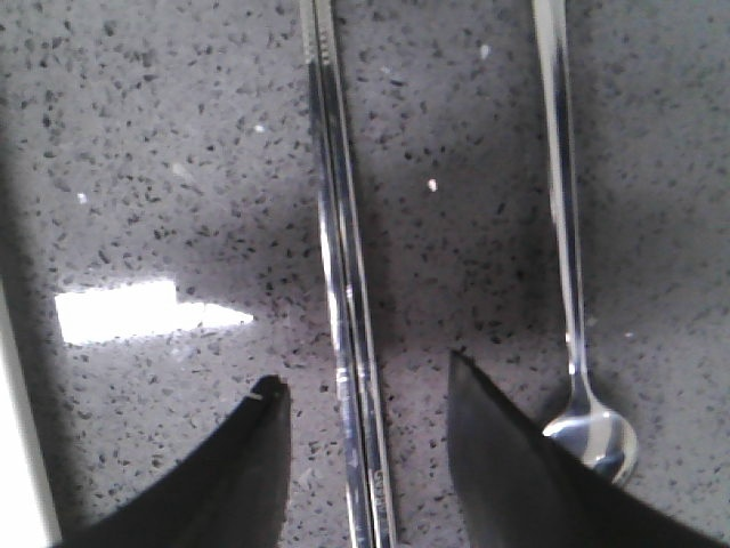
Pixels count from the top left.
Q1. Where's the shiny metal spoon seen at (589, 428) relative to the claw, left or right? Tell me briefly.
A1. Right.

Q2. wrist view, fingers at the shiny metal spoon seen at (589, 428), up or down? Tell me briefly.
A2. Down in the wrist-cam view.

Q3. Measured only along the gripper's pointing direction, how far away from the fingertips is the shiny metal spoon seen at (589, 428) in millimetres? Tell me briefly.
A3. 45 millimetres in the pointing direction.

